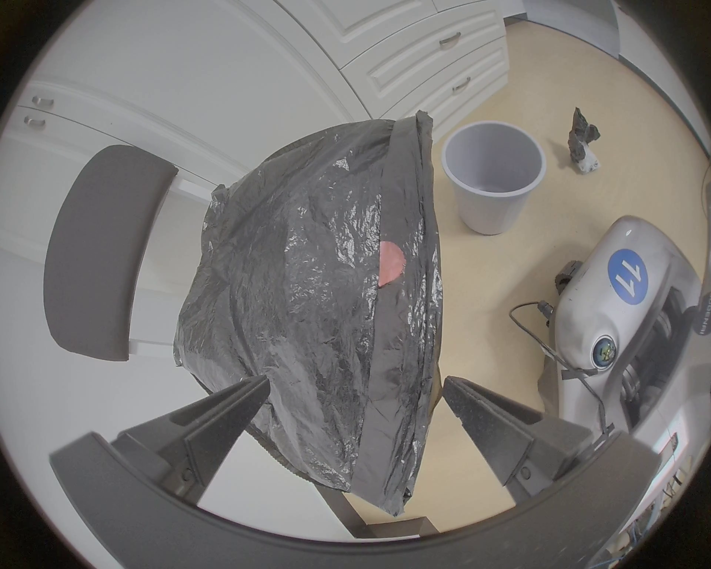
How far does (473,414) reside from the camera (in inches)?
2.52

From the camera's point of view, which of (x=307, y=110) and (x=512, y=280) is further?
(x=512, y=280)

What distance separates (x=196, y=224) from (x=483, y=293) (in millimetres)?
786

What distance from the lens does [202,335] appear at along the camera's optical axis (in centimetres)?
23.1

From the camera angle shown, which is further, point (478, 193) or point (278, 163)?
point (478, 193)

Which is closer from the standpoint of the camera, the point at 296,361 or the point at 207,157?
the point at 296,361

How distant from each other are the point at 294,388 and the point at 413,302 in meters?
0.125

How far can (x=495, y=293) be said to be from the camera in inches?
17.81

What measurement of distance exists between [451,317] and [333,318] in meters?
0.460

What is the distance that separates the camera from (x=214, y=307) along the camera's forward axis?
0.840ft

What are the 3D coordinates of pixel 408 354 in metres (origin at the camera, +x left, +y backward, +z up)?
(-0.037, -0.124, -0.047)

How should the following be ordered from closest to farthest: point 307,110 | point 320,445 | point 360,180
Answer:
1. point 320,445
2. point 360,180
3. point 307,110

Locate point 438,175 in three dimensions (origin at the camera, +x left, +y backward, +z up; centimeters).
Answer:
(-29.8, -59.8, 39.4)

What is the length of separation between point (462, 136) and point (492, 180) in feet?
0.607

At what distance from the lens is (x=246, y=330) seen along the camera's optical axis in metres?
0.211

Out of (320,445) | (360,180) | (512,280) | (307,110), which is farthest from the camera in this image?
(512,280)

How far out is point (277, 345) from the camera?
171 millimetres

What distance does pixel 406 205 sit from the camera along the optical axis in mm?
143

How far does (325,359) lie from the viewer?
0.486ft

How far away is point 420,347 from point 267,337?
0.483 feet

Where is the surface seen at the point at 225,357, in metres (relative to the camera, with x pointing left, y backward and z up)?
(0.165, -0.207, -0.092)

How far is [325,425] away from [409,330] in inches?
4.07

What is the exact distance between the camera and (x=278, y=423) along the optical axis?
0.165 meters
